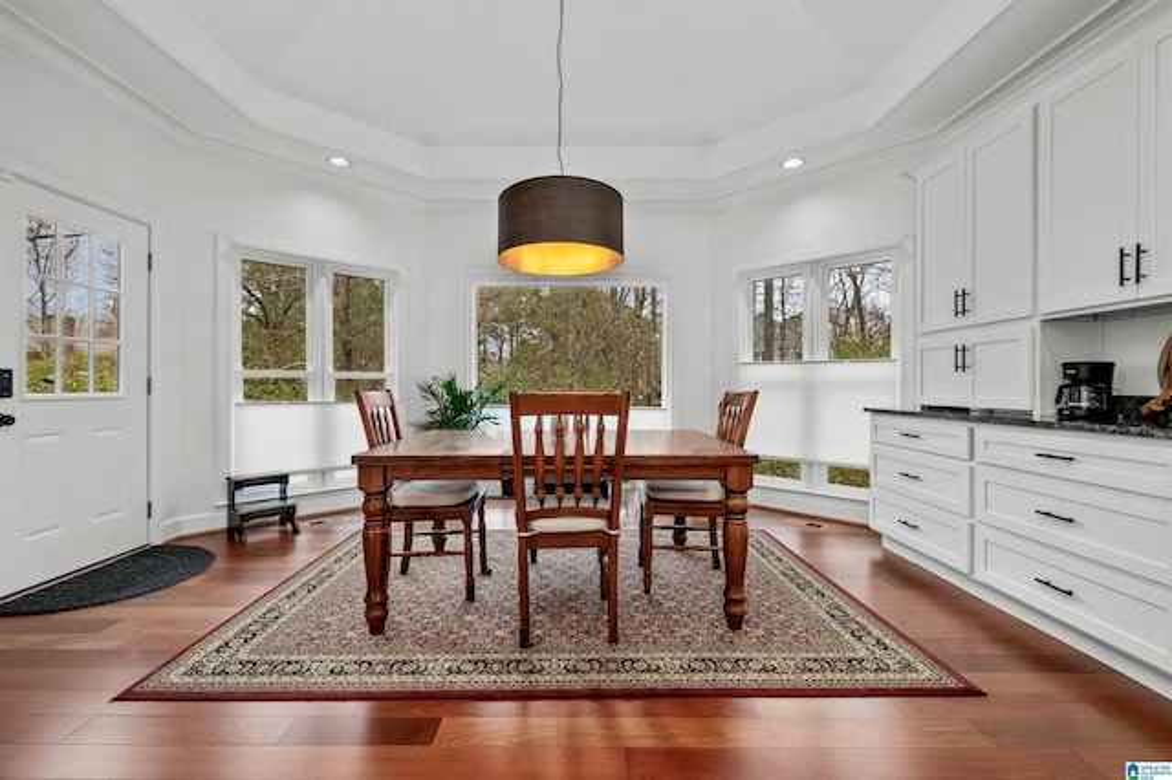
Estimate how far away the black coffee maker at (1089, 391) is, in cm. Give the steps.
Edge pixels: (1087, 360), (1087, 421)
True size ≈ 27.4 cm
Apparent size = 421 - 360 = 61 px
Focal length ≈ 520 px
Distance from the camera = focal length * true size / apparent size = 520 * 27.4 / 61 = 233.6 cm
